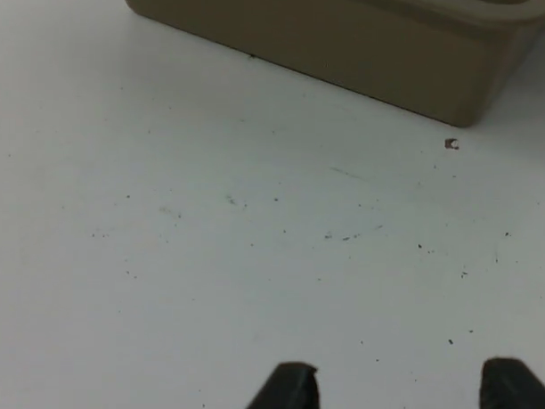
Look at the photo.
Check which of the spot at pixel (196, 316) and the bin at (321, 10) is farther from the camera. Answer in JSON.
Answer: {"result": "bin at (321, 10)"}
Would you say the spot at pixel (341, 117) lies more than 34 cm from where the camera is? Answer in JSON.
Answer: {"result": true}
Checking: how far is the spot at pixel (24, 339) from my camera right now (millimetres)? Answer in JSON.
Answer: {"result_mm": 354}
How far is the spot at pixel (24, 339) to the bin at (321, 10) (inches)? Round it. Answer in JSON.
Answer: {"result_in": 9}
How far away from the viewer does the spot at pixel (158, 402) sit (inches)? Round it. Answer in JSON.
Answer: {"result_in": 13}
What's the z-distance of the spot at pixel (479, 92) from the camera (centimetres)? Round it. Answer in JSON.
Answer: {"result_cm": 43}
